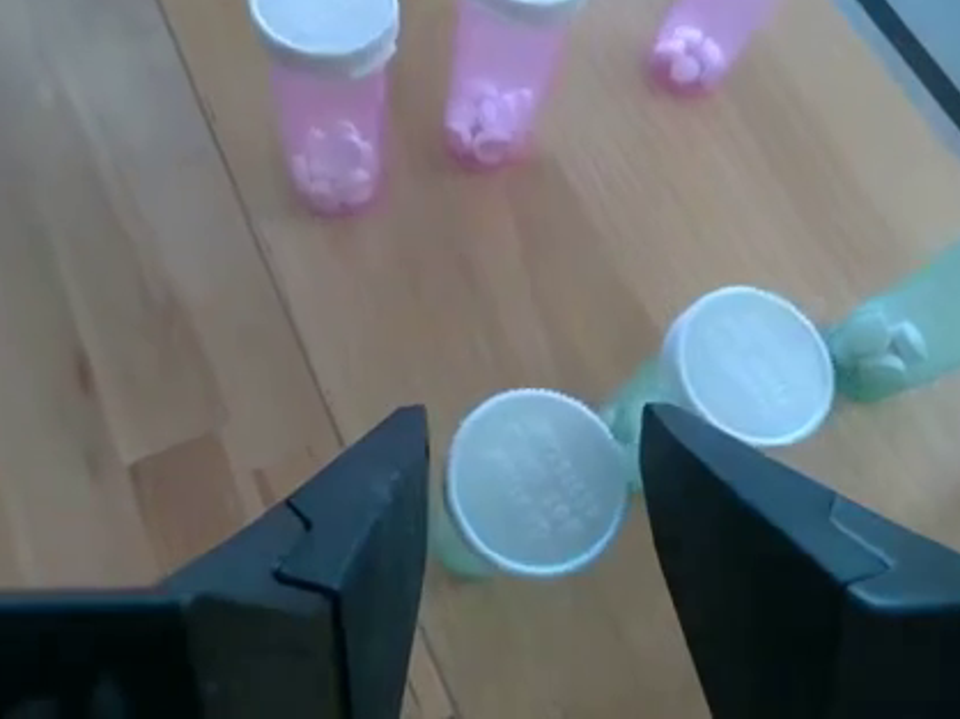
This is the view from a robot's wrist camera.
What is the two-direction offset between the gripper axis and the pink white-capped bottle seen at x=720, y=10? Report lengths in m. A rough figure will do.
0.05 metres to the right, then 0.06 metres up
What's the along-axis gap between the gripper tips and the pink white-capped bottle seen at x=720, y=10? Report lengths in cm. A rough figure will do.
11 centimetres
